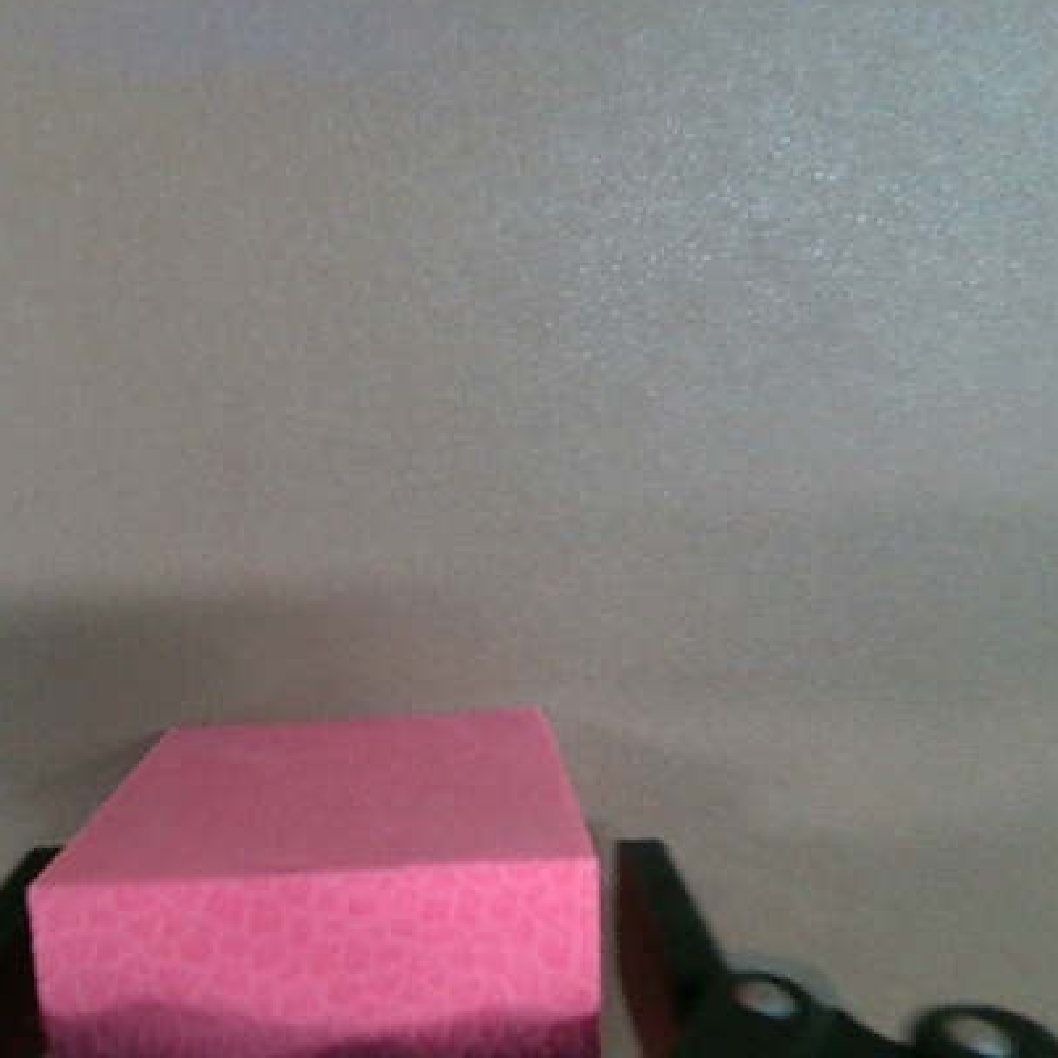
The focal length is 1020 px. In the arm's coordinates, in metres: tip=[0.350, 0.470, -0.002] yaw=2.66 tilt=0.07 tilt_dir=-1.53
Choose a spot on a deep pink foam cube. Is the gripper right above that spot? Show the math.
Deep pink foam cube: pixel (321, 922)
Where the gripper would land: (351, 864)
Gap right in the picture ≈ 0.003 m
Gap up in the picture ≈ 0.018 m (measured parallel to the ground, though from here the point appears below the landing spot)
Picture right, in the arm's axes = (cos(yaw), sin(yaw)) = (cos(2.66), sin(2.66)) = (-0.886, 0.463)
Picture up, in the arm's axes = (-sin(yaw), cos(yaw)) = (-0.463, -0.886)
Move = gap right × picture right + gap up × picture up = 0.003 × (-0.886, 0.463) + 0.018 × (-0.463, -0.886) = (-0.011, -0.015) m
Target = tip + move = (0.350, 0.470) + (-0.011, -0.015) = (0.339, 0.455) m
Length of the move = √((-0.011)² + (-0.015)²) = 0.019 m
Lined up (within 0.02 m)? 0.019 < 0.02, so yes
